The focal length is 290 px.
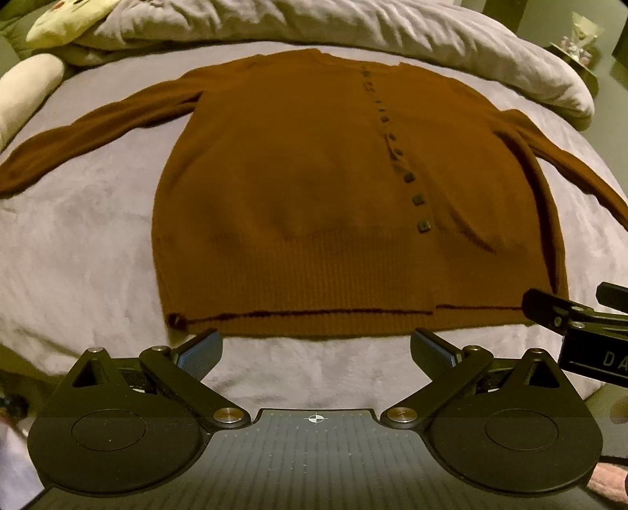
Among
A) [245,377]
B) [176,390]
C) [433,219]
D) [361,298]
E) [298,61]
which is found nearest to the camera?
[176,390]

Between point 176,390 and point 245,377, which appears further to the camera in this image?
point 245,377

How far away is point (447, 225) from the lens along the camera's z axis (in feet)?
0.80

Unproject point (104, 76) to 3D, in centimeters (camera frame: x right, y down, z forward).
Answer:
(-47.4, -41.5, 44.0)

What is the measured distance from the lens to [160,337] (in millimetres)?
200

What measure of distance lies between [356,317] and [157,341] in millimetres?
155

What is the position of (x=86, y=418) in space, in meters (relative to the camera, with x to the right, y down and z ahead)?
(-0.055, 0.038, 0.047)

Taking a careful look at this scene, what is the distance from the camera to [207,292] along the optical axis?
0.21m

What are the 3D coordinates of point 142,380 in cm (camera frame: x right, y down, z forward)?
(-5.6, 4.0, 7.9)

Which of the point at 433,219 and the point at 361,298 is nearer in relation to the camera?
the point at 361,298

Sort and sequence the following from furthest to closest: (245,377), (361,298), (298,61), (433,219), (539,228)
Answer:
(298,61) → (539,228) → (433,219) → (361,298) → (245,377)

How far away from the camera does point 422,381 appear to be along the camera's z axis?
19.9cm

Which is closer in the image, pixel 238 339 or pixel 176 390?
pixel 176 390

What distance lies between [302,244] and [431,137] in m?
0.23

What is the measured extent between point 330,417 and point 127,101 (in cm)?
49.4

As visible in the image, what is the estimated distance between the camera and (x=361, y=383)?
197 millimetres

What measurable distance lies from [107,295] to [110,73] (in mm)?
592

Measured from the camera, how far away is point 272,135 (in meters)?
0.30

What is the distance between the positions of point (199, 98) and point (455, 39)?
60.0 cm

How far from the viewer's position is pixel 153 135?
0.999 feet

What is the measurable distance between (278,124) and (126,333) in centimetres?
26.8

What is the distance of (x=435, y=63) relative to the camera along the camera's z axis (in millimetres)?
552

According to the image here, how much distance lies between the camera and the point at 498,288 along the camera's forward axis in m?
0.23
